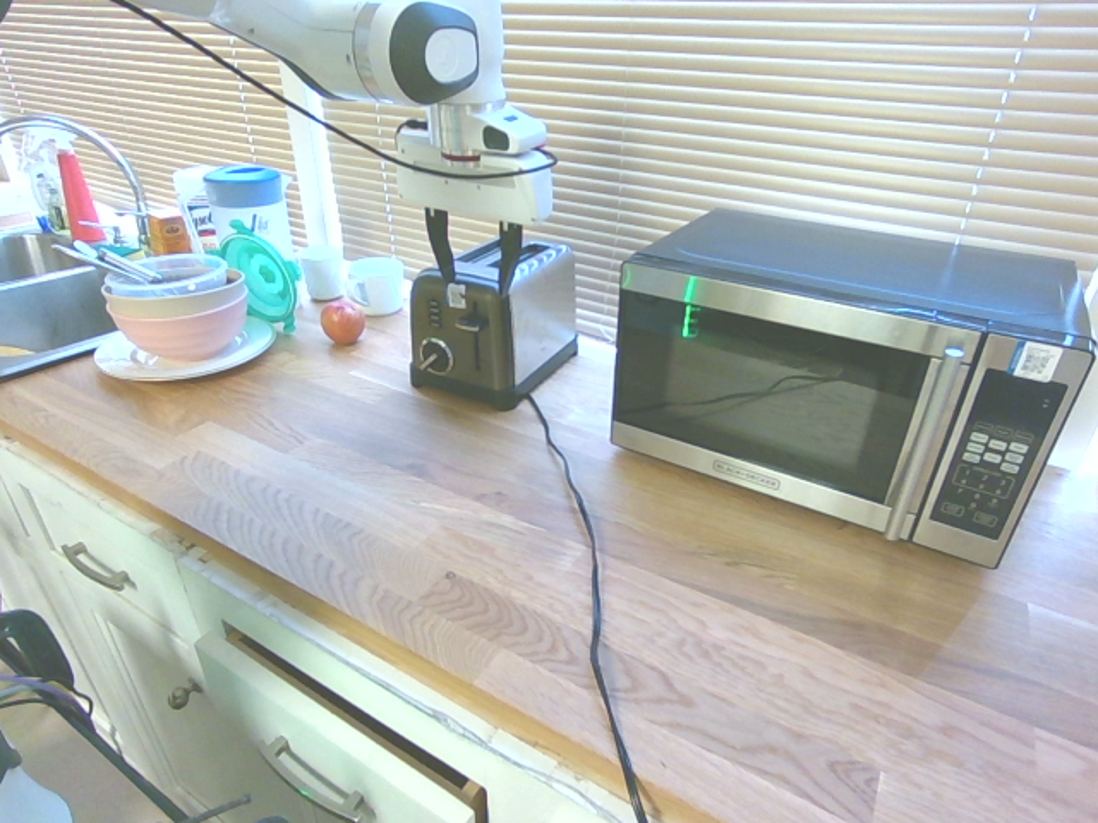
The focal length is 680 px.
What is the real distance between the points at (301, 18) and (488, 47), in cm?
17.5
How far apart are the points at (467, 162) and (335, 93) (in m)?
0.146
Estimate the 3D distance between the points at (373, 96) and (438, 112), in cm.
7.7
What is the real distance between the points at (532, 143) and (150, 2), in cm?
35.9
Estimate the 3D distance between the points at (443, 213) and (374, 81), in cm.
20.3
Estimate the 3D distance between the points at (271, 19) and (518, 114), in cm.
25.0
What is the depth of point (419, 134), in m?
0.783
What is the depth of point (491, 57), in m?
0.686
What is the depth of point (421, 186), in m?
0.800
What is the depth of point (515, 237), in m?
0.781
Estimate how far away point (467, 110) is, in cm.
70.0
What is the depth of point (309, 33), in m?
0.636
